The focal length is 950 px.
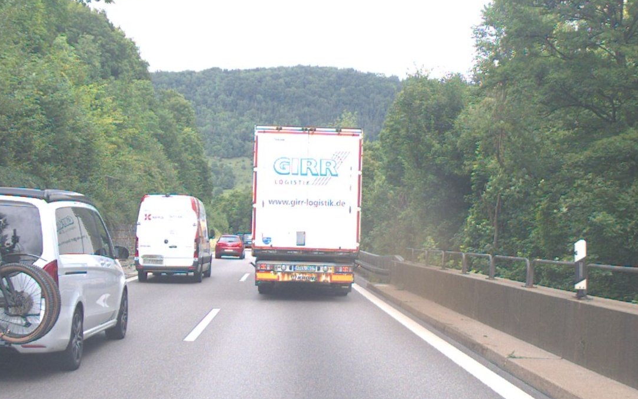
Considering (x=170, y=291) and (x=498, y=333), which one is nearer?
(x=498, y=333)

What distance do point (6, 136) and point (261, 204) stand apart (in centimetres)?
671

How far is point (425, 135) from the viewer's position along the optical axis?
49614 millimetres

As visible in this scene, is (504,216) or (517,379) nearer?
(517,379)

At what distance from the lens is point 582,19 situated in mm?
26228

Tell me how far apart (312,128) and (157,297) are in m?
5.27

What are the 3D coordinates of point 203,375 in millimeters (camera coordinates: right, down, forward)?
(-1273, 1844, 10457)

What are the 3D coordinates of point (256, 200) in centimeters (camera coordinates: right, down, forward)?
(-143, 2, 2167)

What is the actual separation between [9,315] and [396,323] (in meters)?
9.61

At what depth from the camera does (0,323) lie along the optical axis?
8.39 meters

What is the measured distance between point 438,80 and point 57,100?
27.1m

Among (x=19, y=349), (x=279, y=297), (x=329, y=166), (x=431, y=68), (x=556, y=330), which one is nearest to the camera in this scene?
(x=19, y=349)

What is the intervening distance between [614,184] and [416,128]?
2837cm

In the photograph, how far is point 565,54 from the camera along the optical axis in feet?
95.1

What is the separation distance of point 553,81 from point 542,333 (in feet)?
44.5

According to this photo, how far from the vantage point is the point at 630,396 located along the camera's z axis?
28.2ft

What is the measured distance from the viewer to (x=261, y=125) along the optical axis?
2175cm

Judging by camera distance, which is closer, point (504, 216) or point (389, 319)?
point (389, 319)

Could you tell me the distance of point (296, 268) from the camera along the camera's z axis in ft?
72.6

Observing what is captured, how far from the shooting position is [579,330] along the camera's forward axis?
10970mm

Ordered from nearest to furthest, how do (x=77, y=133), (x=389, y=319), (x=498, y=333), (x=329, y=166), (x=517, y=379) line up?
(x=517, y=379)
(x=498, y=333)
(x=389, y=319)
(x=329, y=166)
(x=77, y=133)

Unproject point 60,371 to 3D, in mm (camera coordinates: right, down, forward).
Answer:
(-2622, 1663, 9596)

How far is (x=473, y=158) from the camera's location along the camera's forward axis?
45012 millimetres
